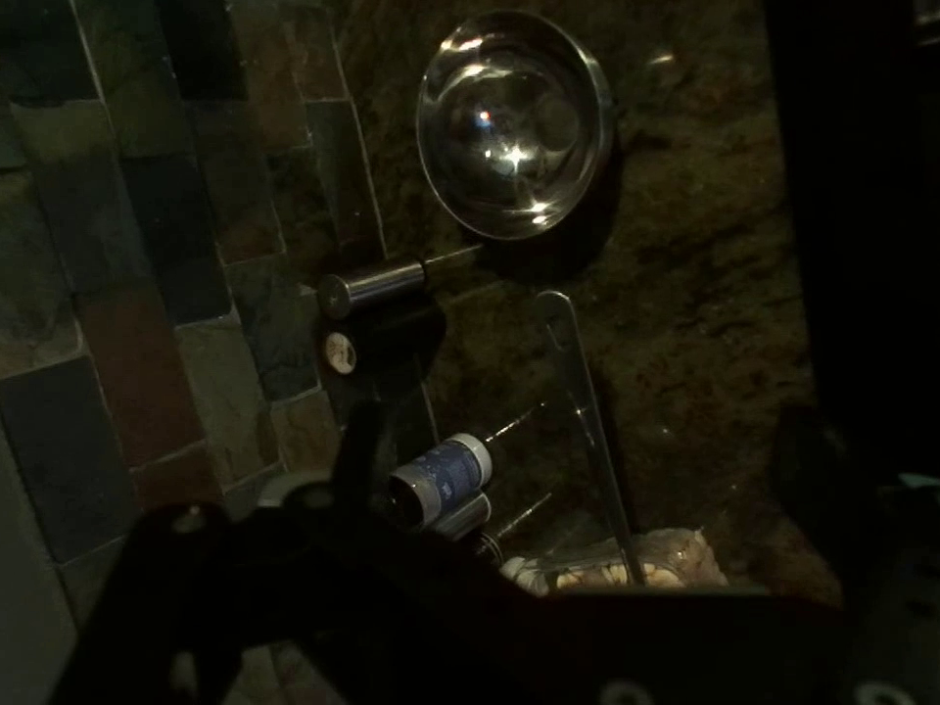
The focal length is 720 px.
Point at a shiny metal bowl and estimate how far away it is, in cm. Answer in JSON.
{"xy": [516, 118], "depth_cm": 42.3}
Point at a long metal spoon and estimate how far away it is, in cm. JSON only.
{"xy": [555, 311], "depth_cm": 36.6}
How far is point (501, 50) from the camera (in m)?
0.392
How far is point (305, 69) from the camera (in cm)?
50.7
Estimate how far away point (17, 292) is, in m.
0.360
